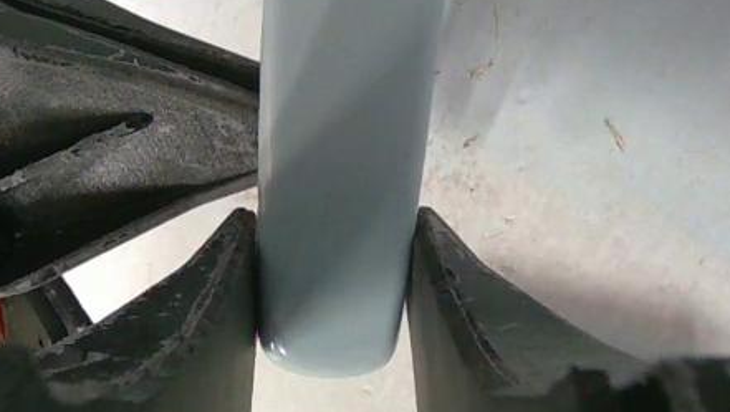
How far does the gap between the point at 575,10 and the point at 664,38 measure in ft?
0.066

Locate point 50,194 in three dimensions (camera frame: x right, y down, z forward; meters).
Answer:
(-0.067, -0.003, 0.150)

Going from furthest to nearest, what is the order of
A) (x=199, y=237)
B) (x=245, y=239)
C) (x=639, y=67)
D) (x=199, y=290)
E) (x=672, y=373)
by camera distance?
1. (x=199, y=237)
2. (x=639, y=67)
3. (x=245, y=239)
4. (x=199, y=290)
5. (x=672, y=373)

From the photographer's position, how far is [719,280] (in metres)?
0.148

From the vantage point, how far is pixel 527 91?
0.543 ft

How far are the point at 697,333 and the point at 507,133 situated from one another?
59 millimetres

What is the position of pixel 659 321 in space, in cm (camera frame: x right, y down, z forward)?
(6.3, 2.5, 15.9)

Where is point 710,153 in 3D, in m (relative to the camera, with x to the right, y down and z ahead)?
(0.068, -0.011, 0.142)

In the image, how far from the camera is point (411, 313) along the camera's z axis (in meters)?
0.140

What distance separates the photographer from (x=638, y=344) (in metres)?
0.164

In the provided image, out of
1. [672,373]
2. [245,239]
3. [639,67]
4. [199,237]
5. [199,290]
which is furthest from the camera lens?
[199,237]

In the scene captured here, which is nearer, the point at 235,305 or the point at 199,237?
the point at 235,305

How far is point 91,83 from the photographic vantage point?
0.137 meters

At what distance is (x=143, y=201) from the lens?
15.6 centimetres

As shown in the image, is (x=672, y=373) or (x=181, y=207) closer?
(x=672, y=373)

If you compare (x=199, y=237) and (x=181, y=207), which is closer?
(x=181, y=207)

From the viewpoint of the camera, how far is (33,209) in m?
0.151

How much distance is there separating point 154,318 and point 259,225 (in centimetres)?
3.8

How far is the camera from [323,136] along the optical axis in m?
0.114

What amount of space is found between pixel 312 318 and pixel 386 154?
35 millimetres

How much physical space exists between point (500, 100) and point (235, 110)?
6.5 centimetres

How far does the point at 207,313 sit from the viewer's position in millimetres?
92

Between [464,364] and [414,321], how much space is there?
0.051m
